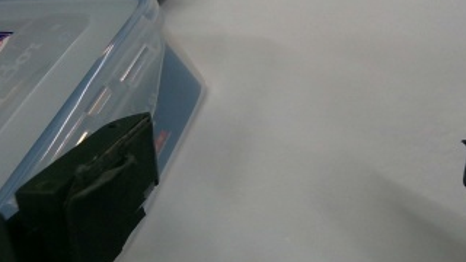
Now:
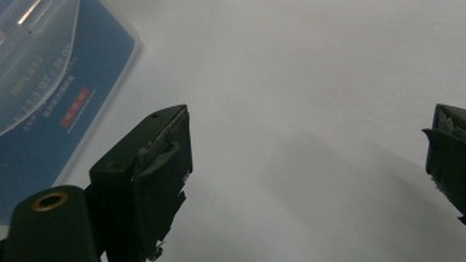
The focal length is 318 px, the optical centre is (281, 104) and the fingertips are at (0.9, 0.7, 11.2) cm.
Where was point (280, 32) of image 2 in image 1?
[334, 71]
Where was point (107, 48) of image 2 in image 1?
[180, 95]
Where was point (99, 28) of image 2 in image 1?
[176, 77]
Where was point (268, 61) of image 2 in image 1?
[324, 99]
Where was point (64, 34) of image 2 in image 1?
[152, 85]
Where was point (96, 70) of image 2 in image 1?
[172, 115]
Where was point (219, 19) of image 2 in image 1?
[276, 62]
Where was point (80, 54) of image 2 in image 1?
[161, 102]
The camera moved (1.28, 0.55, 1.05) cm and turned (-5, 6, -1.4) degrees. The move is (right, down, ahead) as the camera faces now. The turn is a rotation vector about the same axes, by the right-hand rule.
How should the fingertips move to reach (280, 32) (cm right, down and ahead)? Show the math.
Match in image 1: (334, 71)
Lens distortion: small
Corrected for the turn = (334, 71) rotated by (5, -6, 1.4) degrees = (302, 44)
Parallax in x = 302 - 280 = 22 px
Pixels from centre = 302 - 281 = 21 px
Depth = (focal length * move right - pixels from centre * move ahead) / parallax = (318 * 1.28 - 21 * 1.05) / 22 = (407.04 - 22.05) / 22 = 384.99 / 22 = 17.5 cm
Right of the camera = (x - centre x) * depth / focal length = (280 - 281) * 17.5 / 318 = -0.1 cm
Down from the camera = (y - centre y) * depth / focal length = (32 - 104) * 17.5 / 318 = -4.0 cm
Offset = (right, down, depth) - fingertips = (-0.1, -4.0, 17.5) - (0.9, 0.7, 11.2) = (-1.0, -4.7, 6.3) cm
Would the fingertips close on that exact spot? no
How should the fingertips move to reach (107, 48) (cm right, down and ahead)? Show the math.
Match in image 1: (180, 95)
Lens distortion: small
Corrected for the turn = (180, 95) rotated by (5, -6, 1.4) degrees = (142, 63)
Parallax in x = 142 - 107 = 35 px
Pixels from centre = 142 - 281 = -139 px
Depth = (focal length * move right - pixels from centre * move ahead) / parallax = (318 * 1.28 - (-139) * 1.05) / 35 = (407.04 - (-145.95)) / 35 = 552.99 / 35 = 15.8 cm
Right of the camera: about -8.8 cm
Down from the camera: about -2.8 cm
Offset = (right, down, depth) - fingertips = (-8.8, -2.8, 15.8) - (0.9, 0.7, 11.2) = (-9.7, -3.5, 4.6) cm
Would the fingertips close on that exact spot? no
